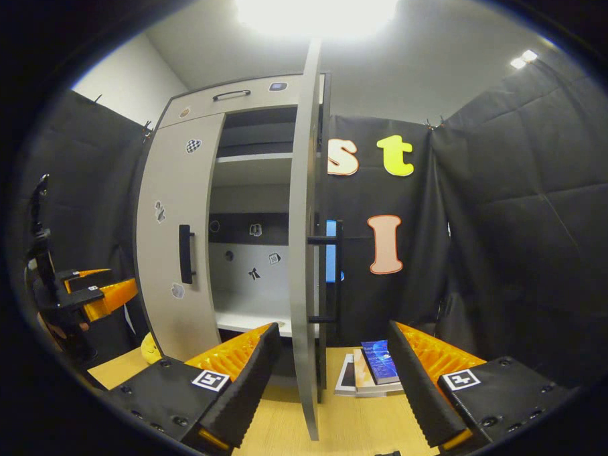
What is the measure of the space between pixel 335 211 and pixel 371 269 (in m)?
0.18

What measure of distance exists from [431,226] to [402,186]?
135mm

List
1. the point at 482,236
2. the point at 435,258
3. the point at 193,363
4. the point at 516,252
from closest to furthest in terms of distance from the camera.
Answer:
1. the point at 193,363
2. the point at 516,252
3. the point at 482,236
4. the point at 435,258

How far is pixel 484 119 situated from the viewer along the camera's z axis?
0.25 m

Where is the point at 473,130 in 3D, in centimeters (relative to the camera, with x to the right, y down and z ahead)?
(33.4, -23.7, 29.3)

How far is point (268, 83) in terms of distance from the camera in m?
0.24

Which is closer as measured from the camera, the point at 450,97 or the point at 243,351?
the point at 243,351

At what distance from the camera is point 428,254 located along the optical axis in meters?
0.44

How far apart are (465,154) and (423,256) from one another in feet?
0.94

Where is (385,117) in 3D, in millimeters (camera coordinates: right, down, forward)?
(237, -395, 552)

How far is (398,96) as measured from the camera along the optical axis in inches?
22.80

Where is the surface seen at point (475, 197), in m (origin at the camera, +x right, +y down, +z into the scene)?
(0.328, -0.074, 0.317)

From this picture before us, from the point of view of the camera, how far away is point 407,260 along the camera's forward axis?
1.524 feet

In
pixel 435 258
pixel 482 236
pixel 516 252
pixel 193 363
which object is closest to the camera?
pixel 193 363

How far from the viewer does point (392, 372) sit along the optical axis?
22.9 centimetres

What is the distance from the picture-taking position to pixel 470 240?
33.9cm

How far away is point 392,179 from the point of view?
49.1 centimetres

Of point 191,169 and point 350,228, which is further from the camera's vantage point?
point 350,228

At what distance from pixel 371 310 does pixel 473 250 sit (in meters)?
0.29

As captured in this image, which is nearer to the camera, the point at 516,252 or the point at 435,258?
the point at 516,252

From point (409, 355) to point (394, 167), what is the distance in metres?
0.52

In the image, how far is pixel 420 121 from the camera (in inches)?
21.78

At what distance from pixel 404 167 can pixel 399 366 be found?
52.4 centimetres
